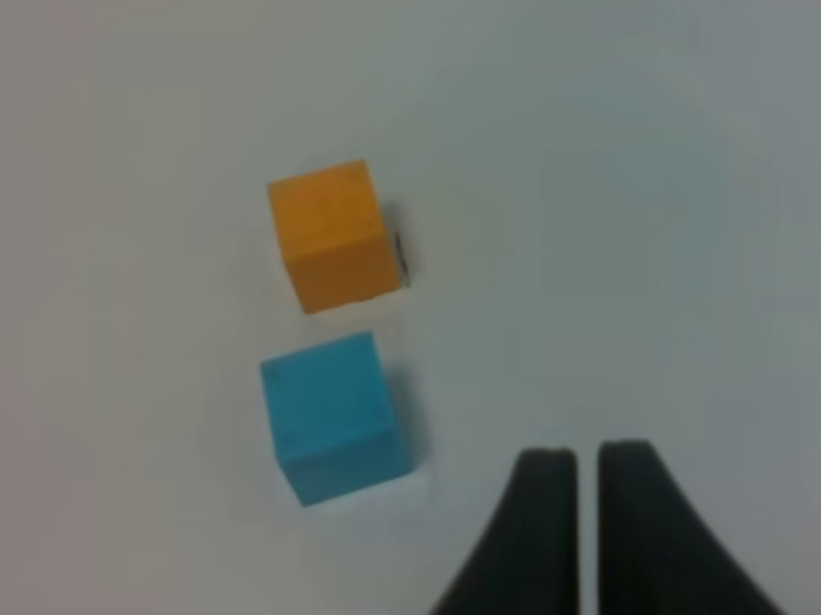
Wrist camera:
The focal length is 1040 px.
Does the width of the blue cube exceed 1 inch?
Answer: Yes.
